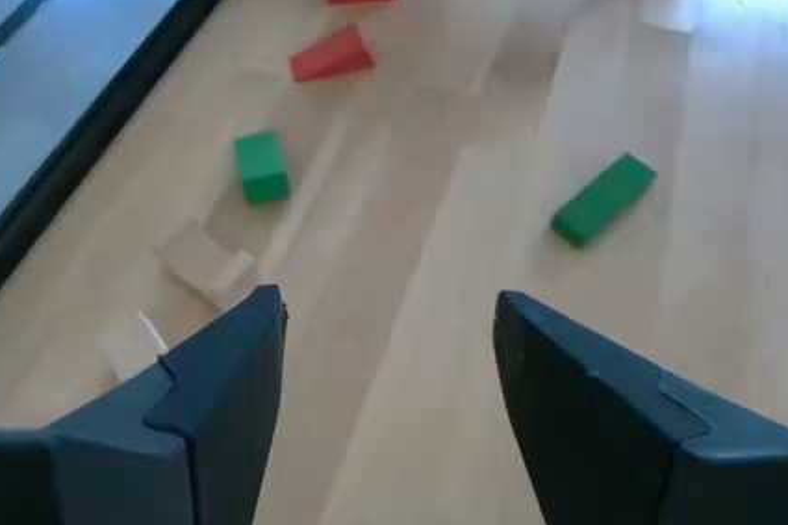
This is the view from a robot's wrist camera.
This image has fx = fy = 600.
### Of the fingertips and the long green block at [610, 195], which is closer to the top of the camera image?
the long green block at [610, 195]

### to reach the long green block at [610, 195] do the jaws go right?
yep

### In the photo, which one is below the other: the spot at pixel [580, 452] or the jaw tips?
the spot at pixel [580, 452]

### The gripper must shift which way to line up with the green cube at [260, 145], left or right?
left

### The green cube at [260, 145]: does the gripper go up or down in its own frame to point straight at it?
down

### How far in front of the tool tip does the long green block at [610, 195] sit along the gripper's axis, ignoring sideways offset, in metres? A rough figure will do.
approximately 0.27 metres

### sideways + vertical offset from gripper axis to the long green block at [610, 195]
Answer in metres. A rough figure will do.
0.16 metres right, 0.06 metres down

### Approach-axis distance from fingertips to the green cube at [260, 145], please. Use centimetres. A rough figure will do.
approximately 31 centimetres

